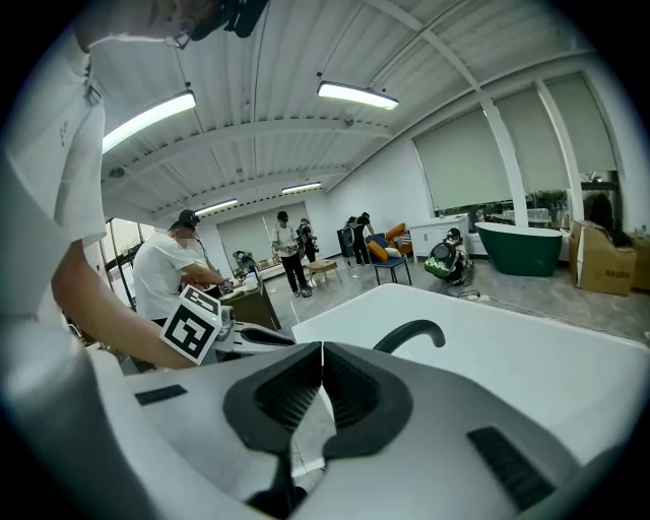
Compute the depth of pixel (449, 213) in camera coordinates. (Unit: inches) 94.7 inches.
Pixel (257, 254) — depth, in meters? 4.467 meters.
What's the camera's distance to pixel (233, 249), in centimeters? 419.5 centimeters.
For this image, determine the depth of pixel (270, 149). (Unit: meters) 2.362 meters.
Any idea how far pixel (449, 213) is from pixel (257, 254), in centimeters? 494.0 centimeters.
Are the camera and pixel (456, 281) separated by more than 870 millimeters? Yes.
